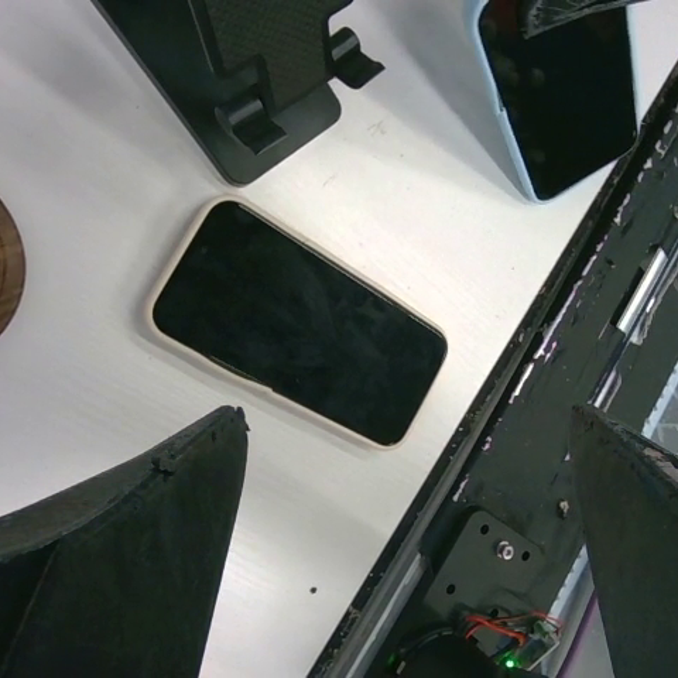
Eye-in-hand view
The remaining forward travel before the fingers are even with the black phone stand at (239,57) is 13cm.
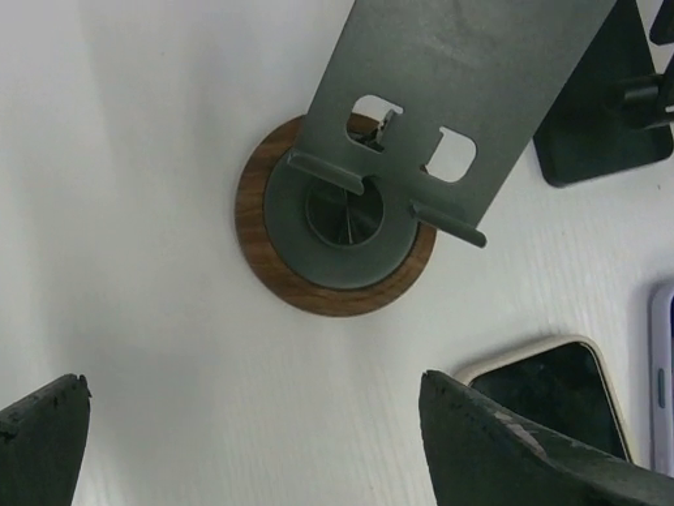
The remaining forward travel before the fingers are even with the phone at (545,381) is 6cm.
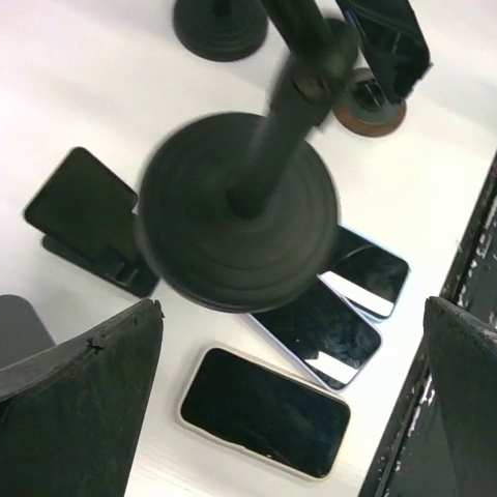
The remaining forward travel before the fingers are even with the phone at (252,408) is 6cm.
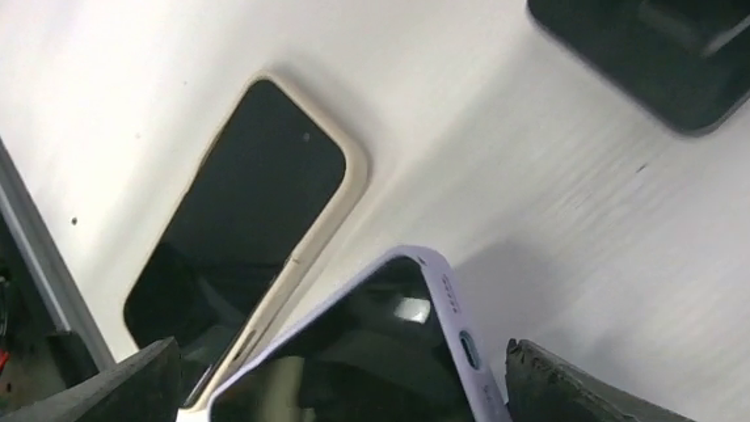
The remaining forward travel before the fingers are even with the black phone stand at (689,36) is 3cm.
